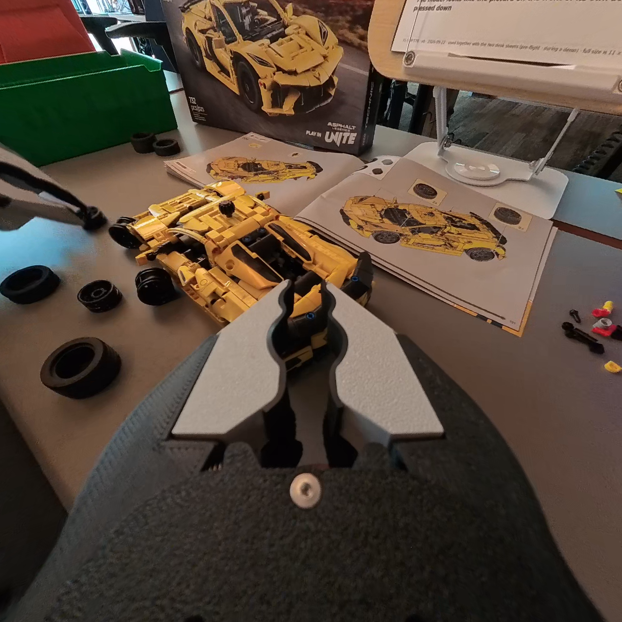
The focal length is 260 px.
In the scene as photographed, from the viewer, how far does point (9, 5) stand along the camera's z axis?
652mm

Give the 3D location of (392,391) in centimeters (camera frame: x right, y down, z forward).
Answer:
(2.3, 2.3, 7.4)

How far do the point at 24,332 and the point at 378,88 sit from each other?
53.8cm

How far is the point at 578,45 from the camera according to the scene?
223 millimetres

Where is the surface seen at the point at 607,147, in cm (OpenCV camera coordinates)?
(142.7, -78.9, 125.7)

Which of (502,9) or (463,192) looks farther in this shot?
(463,192)

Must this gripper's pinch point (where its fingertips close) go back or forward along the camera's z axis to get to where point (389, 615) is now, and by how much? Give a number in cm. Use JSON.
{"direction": "back", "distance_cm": 11.5}

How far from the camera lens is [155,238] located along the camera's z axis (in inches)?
9.79

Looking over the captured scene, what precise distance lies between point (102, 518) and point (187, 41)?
2.209ft

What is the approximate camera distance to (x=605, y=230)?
1.018 feet

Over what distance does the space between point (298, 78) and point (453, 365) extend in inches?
18.67

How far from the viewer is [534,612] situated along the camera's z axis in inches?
1.45

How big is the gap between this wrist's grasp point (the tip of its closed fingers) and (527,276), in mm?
249

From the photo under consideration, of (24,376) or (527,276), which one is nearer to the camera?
(24,376)

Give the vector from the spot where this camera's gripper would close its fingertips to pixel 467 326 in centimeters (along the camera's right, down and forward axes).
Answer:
(14.0, 2.9, 8.0)

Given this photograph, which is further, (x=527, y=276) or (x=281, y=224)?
(x=527, y=276)

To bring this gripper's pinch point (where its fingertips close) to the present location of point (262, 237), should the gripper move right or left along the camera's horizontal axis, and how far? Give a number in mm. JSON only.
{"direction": "left", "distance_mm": 39}

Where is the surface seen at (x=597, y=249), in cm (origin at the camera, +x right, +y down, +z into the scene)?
(31.9, -6.9, 29.0)

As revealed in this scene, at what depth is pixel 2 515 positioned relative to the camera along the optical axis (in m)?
0.14

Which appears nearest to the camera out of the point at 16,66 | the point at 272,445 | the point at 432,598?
the point at 432,598

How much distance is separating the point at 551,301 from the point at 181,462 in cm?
32.1

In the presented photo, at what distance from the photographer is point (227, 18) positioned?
403mm

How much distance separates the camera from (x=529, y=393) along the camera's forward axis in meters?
0.19

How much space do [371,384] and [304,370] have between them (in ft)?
0.45

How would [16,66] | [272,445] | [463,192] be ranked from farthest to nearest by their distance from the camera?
[16,66], [463,192], [272,445]

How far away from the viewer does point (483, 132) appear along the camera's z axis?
2.23m

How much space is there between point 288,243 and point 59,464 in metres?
0.22
